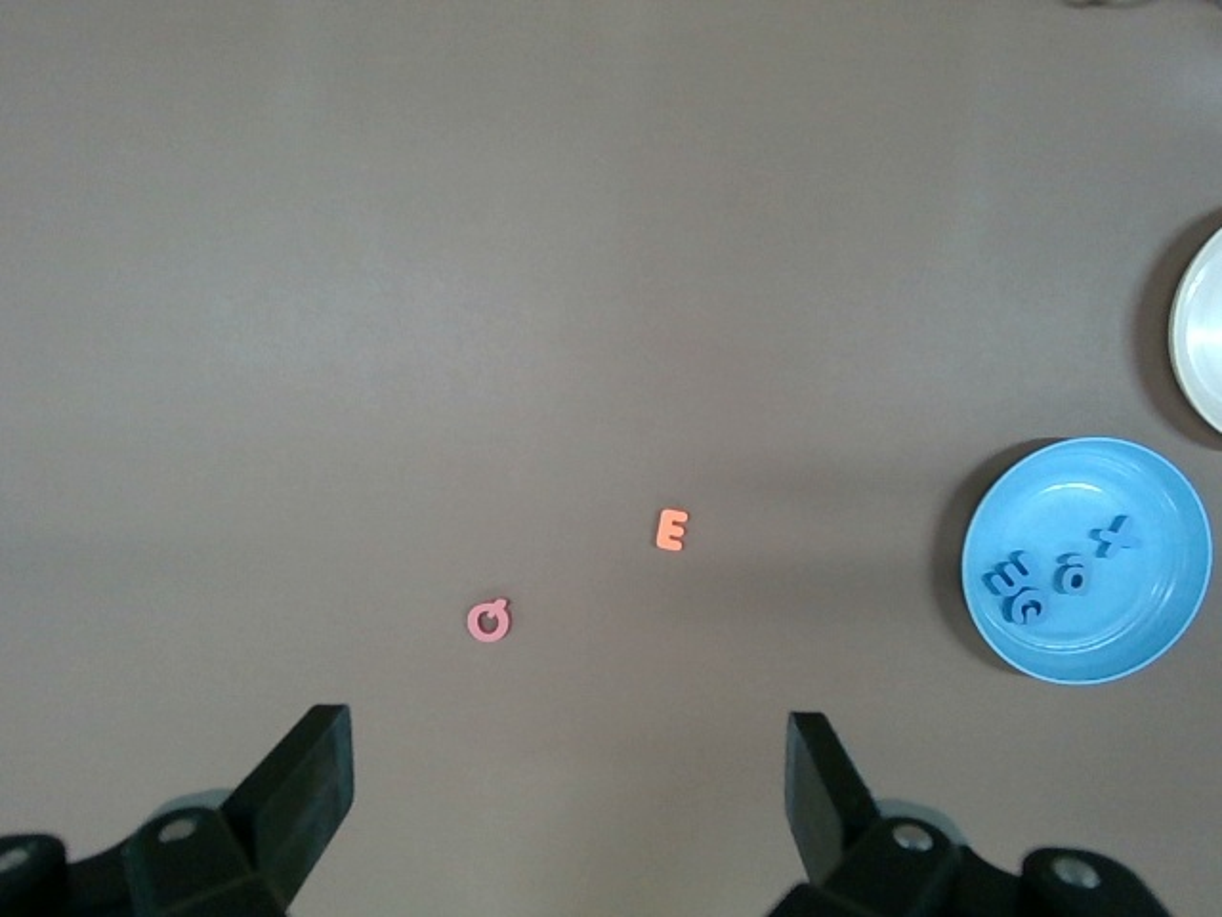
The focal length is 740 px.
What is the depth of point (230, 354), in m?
0.573
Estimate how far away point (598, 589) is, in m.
0.596
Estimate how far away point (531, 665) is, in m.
0.602
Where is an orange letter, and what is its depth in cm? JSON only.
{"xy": [673, 520], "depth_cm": 58.5}
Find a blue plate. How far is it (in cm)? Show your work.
Location: (1089, 549)
Edges: (996, 651), (1177, 470)
Size in pixels = sqrt((1177 - 996)**2 + (651 - 470)**2) = 256 px
Real size ~ 19.7 cm
Distance from the camera = focal length * real size / size in pixels = 740 * 19.7 / 256 = 56.9 cm
